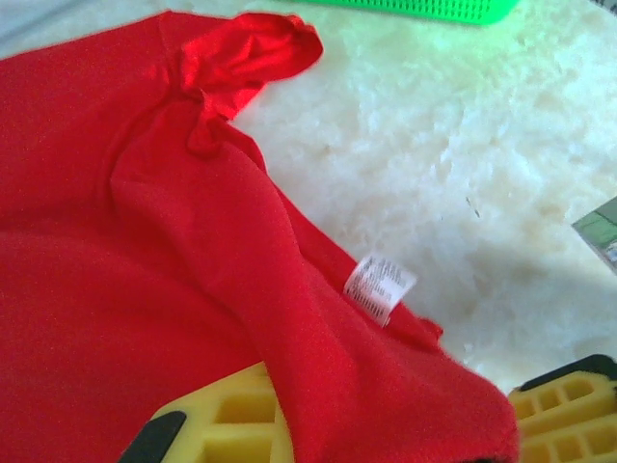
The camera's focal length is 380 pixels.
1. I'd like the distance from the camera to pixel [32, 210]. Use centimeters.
Approx. 34.6 cm.
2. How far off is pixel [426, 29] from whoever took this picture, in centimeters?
Approx. 43.3 cm.
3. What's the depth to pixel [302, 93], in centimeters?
Approx. 40.0 cm.
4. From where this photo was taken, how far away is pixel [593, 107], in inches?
Approx. 15.4 in.
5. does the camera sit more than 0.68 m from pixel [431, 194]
Nope.
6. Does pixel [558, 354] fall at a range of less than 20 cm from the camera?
Nope.
